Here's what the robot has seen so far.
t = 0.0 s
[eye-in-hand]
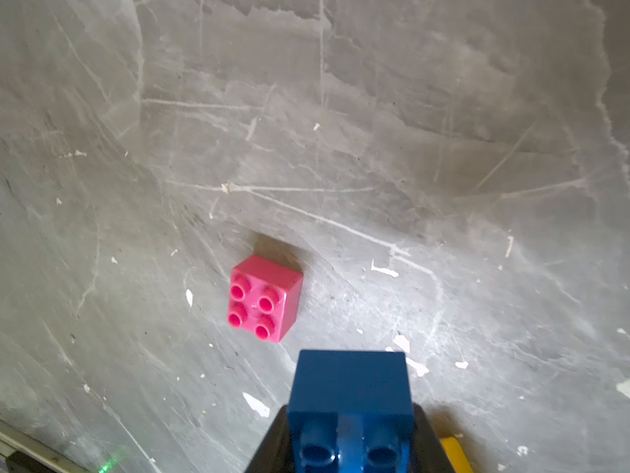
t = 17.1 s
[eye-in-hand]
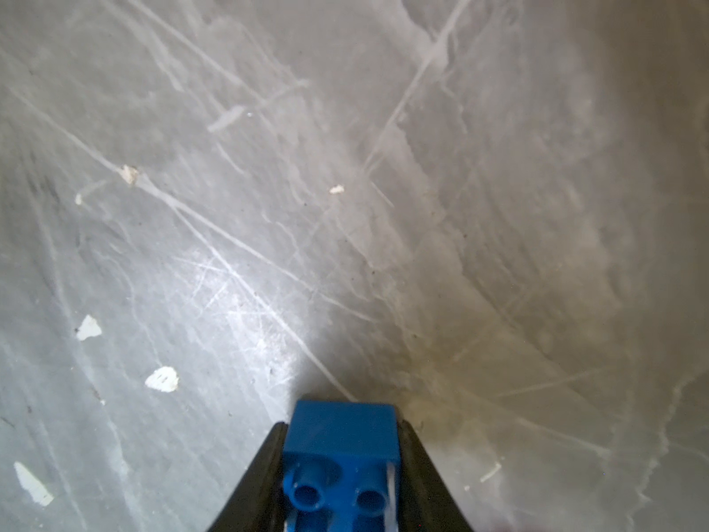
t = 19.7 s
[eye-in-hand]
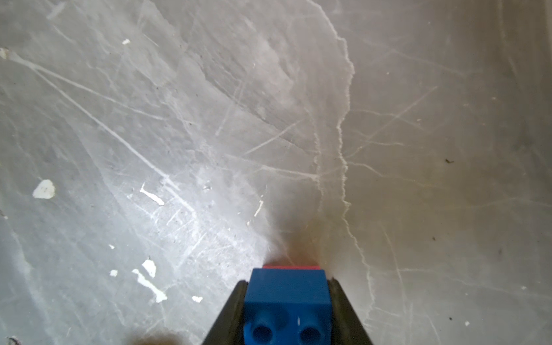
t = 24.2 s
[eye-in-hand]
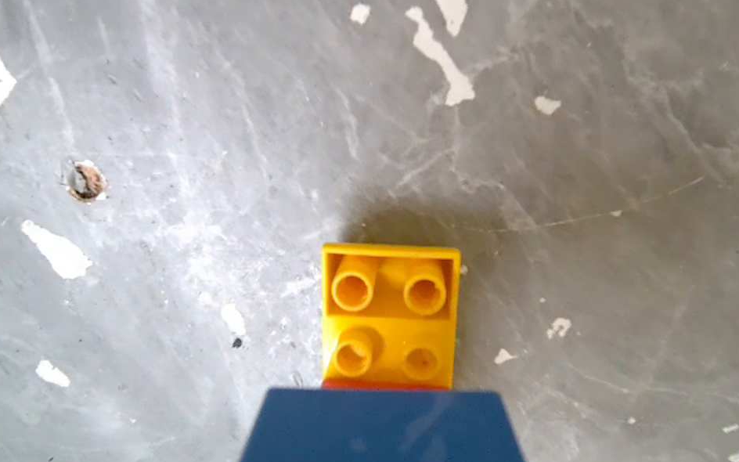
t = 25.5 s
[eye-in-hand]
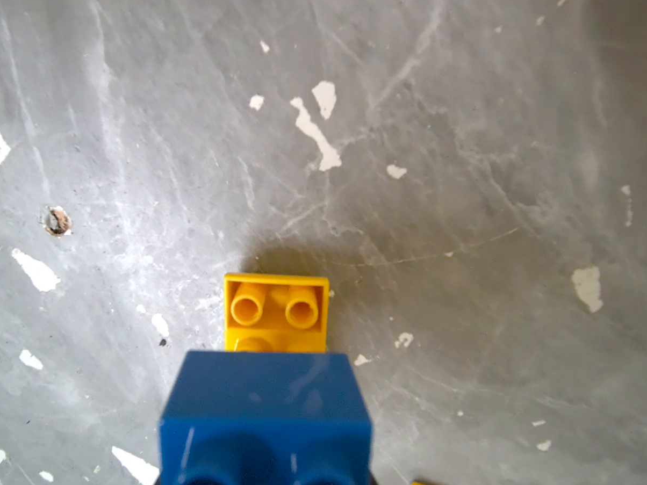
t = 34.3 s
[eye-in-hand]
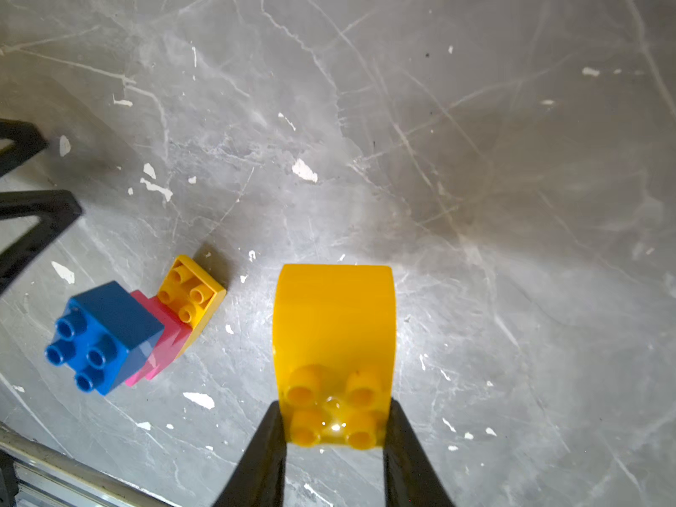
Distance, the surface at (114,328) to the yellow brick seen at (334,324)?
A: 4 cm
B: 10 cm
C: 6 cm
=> B
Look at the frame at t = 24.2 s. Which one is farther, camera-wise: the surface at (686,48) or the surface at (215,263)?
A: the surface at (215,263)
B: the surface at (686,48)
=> A
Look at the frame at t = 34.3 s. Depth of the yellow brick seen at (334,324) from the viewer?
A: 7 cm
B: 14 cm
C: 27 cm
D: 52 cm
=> A
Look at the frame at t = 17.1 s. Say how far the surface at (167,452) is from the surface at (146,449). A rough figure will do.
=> 1 cm
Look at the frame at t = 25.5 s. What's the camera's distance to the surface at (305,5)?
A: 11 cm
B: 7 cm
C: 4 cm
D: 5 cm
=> A
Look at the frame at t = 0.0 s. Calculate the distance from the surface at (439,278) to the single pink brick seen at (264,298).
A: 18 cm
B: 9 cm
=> B
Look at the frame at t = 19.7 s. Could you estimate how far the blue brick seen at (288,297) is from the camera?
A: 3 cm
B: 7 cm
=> B
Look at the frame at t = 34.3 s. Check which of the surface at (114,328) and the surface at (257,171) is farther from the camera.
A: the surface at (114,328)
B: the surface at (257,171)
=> B
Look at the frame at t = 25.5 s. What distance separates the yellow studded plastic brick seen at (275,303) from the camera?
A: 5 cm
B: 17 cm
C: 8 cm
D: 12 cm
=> D
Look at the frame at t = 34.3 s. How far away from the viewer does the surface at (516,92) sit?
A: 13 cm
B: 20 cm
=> A
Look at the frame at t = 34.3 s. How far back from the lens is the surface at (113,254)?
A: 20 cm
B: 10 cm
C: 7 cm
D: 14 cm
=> A
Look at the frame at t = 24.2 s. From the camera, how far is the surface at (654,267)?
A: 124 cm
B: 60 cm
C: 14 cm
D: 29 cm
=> C
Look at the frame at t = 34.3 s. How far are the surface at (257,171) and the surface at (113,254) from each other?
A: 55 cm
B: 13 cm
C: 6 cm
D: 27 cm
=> B
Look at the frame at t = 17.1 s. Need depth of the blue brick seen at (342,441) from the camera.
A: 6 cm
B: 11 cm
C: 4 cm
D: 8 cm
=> D
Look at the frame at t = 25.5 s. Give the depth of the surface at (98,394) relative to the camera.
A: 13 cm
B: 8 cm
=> A
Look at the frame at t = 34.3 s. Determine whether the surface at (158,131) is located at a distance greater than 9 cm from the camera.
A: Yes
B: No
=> A
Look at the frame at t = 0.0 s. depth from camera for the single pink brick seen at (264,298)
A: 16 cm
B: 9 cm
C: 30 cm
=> A
